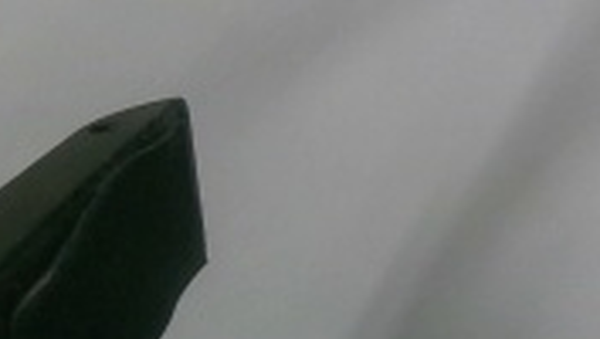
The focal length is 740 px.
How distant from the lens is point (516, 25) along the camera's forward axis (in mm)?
183

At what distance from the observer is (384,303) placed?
158 mm

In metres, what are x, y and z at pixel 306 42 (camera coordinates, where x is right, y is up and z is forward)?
(0.002, 0.032, 0.190)

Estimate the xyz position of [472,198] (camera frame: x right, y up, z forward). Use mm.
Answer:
(39, -7, 165)

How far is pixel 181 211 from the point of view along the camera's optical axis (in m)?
0.091

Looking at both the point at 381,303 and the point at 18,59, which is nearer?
the point at 381,303

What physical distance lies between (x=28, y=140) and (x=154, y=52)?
0.113 ft

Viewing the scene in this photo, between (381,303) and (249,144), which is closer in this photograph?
(381,303)

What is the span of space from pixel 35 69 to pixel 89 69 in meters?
0.013

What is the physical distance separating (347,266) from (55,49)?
0.307 feet

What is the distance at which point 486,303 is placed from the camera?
15.5cm

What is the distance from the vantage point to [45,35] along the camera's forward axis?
0.201 m

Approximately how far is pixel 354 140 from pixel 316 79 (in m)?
0.020

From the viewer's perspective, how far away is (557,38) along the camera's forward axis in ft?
0.591

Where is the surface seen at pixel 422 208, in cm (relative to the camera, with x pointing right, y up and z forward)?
(2.8, -0.9, 16.6)

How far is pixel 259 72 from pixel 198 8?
0.088 feet

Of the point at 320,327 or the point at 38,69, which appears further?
the point at 38,69

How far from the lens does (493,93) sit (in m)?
0.176

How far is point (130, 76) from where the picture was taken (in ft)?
0.629

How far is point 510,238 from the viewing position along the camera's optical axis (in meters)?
0.160

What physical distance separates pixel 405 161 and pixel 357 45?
1.37 inches
